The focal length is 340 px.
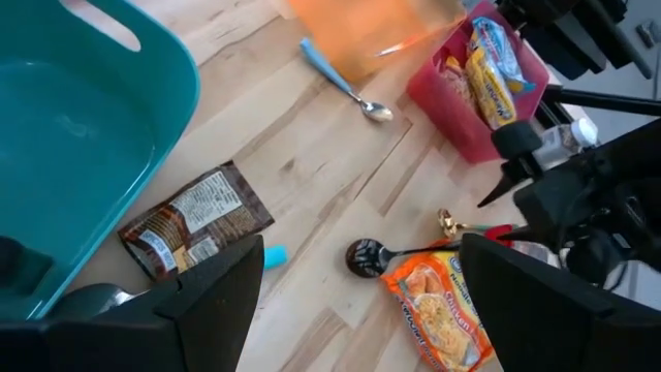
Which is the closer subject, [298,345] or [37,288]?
[37,288]

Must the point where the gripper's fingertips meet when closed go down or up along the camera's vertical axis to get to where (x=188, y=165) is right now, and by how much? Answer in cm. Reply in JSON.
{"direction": "up", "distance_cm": 4.2}

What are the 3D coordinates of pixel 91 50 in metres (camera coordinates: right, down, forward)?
(-0.195, -0.112, 0.267)

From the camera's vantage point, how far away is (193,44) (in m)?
0.366

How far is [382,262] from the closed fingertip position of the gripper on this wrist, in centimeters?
27.3

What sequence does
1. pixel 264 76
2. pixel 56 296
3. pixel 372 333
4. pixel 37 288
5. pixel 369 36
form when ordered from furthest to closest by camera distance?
pixel 369 36
pixel 264 76
pixel 372 333
pixel 37 288
pixel 56 296

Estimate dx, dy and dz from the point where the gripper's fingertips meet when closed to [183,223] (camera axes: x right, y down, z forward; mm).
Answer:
(-140, 11, 179)

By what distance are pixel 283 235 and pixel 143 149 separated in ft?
0.509

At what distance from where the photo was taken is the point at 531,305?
0.074 metres

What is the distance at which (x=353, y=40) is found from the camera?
1.345 feet

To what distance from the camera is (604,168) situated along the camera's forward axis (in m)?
0.304

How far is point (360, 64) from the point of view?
1.402 ft

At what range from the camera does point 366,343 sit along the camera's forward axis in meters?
0.354

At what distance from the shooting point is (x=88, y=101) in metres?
0.295

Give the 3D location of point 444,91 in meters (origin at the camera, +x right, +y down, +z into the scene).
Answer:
(0.155, -0.136, 0.464)

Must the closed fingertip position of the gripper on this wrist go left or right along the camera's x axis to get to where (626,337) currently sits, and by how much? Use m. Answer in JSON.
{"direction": "right", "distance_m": 0.036}

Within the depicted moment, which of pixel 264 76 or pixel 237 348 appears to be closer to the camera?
pixel 237 348

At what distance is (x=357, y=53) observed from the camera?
0.415 m

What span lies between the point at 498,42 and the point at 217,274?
57.3 centimetres

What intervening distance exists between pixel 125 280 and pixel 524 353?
29.2 cm

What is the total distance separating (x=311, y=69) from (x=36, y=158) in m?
0.298

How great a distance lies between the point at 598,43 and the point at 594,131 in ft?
2.029

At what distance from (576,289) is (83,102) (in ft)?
1.200

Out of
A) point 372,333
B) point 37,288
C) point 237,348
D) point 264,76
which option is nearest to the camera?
point 237,348

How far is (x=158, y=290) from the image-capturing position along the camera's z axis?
0.068 m

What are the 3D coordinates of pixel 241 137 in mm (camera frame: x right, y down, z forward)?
(-99, -55, 360)
